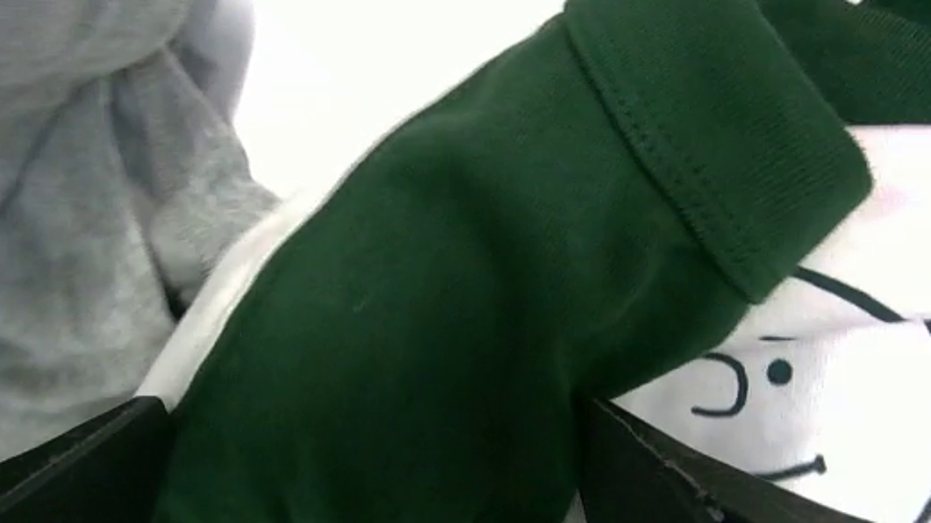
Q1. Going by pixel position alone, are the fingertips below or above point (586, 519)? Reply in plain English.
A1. The fingertips appear above point (586, 519) in the photo.

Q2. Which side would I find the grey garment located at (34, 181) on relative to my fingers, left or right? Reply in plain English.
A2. Relative to my fingers, the grey garment located at (34, 181) is on my left.

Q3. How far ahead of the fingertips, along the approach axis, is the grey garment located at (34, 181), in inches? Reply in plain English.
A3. Counting only the direction the gripper points, the grey garment located at (34, 181) is ahead of the jaw tips by 1.4 in.

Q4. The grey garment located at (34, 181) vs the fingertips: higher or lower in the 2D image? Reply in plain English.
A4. In the 2D image, the grey garment located at (34, 181) appears higher than the fingertips.

